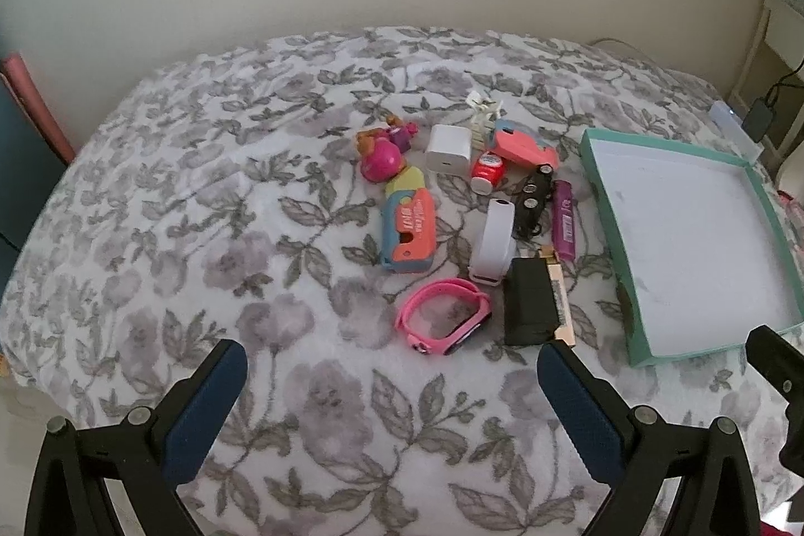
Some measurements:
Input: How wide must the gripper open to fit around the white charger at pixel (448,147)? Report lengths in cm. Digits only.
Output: 4.1
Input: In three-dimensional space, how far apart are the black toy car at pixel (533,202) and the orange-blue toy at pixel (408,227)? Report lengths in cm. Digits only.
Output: 10.1
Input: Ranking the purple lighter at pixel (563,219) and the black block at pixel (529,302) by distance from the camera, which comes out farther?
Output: purple lighter
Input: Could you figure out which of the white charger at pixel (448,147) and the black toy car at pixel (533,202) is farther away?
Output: white charger
